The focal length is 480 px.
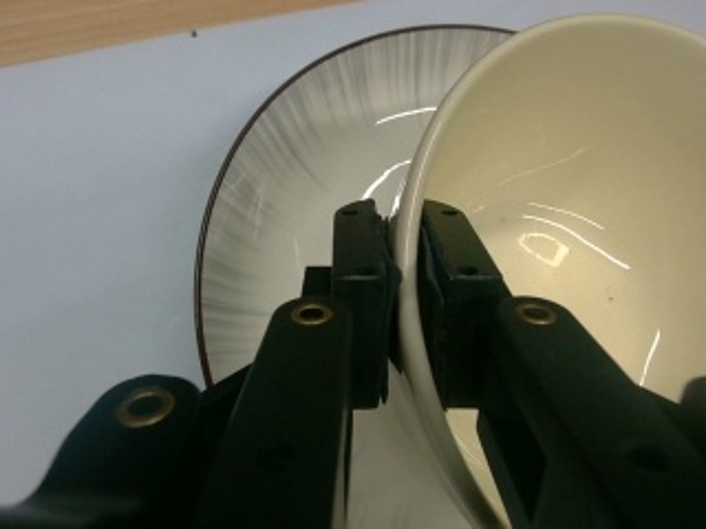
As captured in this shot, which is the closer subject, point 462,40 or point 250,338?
point 250,338

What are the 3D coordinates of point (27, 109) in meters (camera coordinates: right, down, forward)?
(-0.111, -0.053, 0.164)

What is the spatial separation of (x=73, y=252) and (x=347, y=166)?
91 millimetres

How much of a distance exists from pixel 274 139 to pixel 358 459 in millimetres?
96

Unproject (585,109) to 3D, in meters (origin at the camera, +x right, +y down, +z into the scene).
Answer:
(0.056, -0.038, 0.114)

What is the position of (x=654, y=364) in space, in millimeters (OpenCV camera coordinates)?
(82, 27, 128)

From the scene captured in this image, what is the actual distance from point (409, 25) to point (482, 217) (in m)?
0.106

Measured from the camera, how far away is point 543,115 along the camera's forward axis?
115mm

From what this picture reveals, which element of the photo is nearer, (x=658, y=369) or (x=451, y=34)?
(x=658, y=369)

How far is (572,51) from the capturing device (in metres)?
0.100

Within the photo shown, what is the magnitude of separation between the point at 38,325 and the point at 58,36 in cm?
12.4

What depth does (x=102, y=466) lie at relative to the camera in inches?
2.03

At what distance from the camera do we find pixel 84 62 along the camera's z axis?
0.173 metres

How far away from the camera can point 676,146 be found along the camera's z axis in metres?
0.115

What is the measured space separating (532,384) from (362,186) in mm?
114

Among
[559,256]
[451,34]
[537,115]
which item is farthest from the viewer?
[451,34]

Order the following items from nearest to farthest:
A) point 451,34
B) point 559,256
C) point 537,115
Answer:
1. point 537,115
2. point 559,256
3. point 451,34

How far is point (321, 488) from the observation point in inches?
1.89

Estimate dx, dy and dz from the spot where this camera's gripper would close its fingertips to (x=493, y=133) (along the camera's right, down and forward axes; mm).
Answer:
(28, -28, 10)

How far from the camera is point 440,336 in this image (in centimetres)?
7.9

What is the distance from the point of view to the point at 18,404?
13.5 cm

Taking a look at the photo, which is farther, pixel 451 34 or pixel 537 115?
pixel 451 34

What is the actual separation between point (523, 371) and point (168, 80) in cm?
16.7

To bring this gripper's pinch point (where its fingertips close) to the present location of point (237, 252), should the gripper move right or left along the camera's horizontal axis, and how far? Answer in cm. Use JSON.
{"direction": "left", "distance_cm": 3.9}

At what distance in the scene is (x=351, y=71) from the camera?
15.6cm

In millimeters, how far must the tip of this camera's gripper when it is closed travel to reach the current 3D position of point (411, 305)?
26

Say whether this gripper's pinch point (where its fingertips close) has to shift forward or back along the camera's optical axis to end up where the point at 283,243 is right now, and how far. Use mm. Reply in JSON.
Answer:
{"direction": "forward", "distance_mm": 41}
